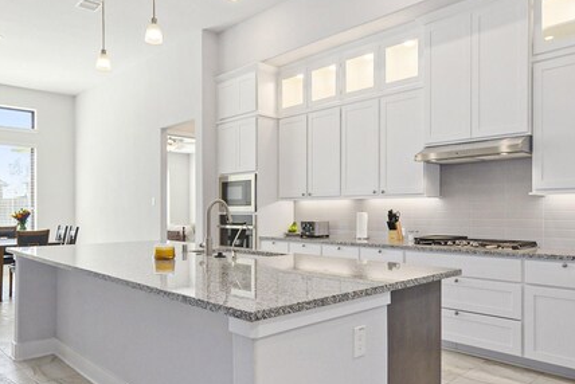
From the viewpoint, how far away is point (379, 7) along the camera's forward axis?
4125mm

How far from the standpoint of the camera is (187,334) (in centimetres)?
218

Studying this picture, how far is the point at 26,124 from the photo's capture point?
827 centimetres

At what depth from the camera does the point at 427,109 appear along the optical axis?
3998mm

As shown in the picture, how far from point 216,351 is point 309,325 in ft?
2.08

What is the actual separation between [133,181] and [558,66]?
5.65m

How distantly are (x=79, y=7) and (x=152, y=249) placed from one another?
10.6 ft

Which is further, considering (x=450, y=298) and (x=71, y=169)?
(x=71, y=169)

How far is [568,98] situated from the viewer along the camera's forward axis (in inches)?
132

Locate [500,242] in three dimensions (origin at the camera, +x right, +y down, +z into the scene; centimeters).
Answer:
(167, 40, 377)

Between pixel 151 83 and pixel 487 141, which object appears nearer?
pixel 487 141

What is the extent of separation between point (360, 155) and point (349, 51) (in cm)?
104

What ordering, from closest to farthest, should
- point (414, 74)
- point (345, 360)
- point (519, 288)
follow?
point (345, 360) → point (519, 288) → point (414, 74)

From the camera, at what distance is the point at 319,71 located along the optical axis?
5.01m

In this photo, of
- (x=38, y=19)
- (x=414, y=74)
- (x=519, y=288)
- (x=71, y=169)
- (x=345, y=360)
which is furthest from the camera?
(x=71, y=169)

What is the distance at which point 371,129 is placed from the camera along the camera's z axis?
176 inches

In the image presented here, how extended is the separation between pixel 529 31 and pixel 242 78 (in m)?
2.92

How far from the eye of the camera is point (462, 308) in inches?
143

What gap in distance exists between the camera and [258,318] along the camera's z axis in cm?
134

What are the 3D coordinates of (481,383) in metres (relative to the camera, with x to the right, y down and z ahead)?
(1.27, 1.26, 3.11)

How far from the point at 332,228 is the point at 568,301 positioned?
2.45 meters

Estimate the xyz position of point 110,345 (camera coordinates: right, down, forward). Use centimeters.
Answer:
(-112, 97, 283)

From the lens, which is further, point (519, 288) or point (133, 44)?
point (133, 44)
